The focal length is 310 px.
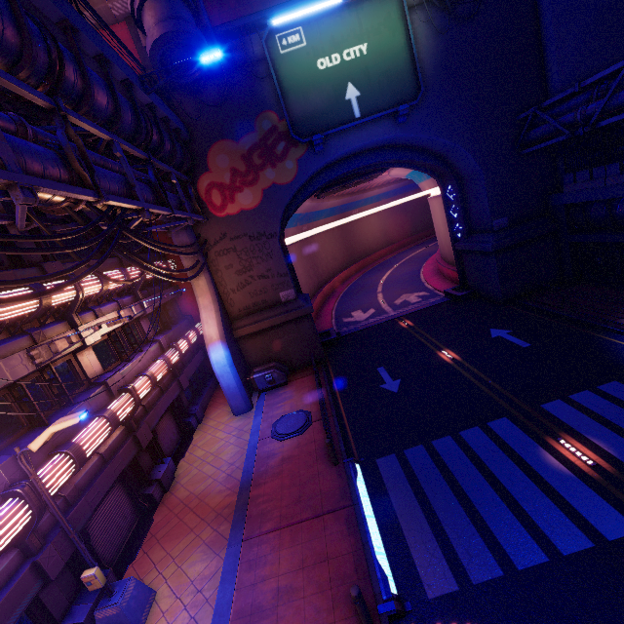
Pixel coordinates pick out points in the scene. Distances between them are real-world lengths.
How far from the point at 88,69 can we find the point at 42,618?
47.8ft

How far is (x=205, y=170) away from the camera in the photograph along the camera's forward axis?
18047 millimetres

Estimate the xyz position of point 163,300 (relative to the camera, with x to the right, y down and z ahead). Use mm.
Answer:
(-8973, -677, 18828)

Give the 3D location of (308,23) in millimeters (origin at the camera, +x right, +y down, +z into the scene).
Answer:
(-177, -14934, 16172)

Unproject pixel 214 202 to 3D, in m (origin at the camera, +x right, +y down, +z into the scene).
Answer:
(-5.75, -6.50, 18.48)

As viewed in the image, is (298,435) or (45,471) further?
(298,435)

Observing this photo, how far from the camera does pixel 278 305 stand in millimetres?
20188

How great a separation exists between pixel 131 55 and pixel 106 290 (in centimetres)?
946

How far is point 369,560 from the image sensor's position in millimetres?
8070

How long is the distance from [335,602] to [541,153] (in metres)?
24.3

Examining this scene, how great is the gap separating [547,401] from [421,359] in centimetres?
639

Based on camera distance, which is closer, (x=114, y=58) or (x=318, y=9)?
(x=114, y=58)

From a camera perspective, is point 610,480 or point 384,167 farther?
point 384,167

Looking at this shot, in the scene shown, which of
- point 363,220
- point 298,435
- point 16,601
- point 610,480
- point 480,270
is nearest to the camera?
point 16,601

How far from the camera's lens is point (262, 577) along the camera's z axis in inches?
336

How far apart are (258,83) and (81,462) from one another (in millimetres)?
19215

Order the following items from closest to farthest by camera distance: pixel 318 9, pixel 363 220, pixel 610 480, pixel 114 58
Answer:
1. pixel 610 480
2. pixel 114 58
3. pixel 318 9
4. pixel 363 220

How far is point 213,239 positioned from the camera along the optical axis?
1897 centimetres

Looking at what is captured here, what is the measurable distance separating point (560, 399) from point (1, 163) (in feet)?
54.7

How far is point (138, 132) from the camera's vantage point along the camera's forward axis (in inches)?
445

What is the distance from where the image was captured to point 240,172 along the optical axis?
18188mm

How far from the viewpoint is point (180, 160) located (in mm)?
15930

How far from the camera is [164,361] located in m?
15.6
